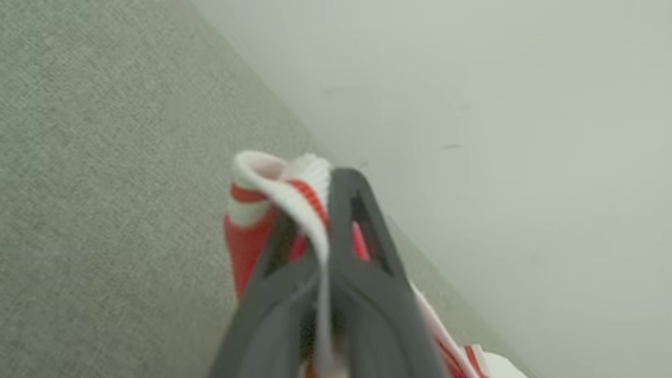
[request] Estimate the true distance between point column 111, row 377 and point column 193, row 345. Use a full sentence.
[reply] Point column 111, row 377 and point column 193, row 345 are 0.034 m apart.
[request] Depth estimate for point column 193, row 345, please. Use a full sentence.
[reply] Point column 193, row 345 appears at a camera distance of 0.198 m.
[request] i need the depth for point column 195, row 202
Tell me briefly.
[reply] The depth of point column 195, row 202 is 0.227 m.
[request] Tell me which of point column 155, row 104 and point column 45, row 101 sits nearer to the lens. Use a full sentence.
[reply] Point column 155, row 104 and point column 45, row 101 differ in depth, and the closer of them is point column 45, row 101.
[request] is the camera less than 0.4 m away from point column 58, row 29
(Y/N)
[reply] Y
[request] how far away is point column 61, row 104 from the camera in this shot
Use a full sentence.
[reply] The camera sees point column 61, row 104 at a depth of 0.192 m.
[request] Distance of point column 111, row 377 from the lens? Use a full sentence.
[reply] Measured from the camera, point column 111, row 377 is 0.168 m away.
